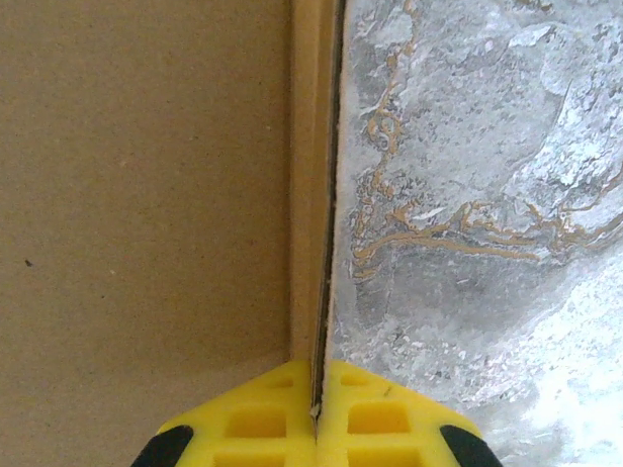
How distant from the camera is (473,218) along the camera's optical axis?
0.12 m

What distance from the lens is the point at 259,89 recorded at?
0.309 feet

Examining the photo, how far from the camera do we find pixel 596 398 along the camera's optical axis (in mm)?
154

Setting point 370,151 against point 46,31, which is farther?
point 370,151

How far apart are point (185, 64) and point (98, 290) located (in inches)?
2.34

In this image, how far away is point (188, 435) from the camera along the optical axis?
0.06 meters

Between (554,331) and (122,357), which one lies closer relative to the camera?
(122,357)

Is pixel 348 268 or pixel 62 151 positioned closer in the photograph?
pixel 62 151

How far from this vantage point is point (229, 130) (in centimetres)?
9.5

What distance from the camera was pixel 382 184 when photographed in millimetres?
108

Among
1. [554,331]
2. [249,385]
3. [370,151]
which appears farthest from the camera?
[554,331]

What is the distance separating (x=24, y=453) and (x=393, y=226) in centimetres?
11.9

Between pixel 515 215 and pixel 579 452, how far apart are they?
110 mm

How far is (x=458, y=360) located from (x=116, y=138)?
120 mm

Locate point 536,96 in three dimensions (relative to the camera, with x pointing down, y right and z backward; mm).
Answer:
(-41, 67, -116)

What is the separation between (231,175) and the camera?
98 mm

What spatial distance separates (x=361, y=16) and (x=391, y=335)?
0.09 metres

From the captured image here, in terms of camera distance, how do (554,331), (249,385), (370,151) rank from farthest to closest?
(554,331) → (370,151) → (249,385)

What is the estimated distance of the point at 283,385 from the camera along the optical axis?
80 millimetres

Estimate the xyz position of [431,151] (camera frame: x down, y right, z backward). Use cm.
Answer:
(-2.3, 3.4, -11.0)

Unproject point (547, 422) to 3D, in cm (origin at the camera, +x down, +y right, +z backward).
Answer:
(7.2, 9.0, -14.9)

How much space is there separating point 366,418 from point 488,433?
0.314 ft

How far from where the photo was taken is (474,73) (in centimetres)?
10.9
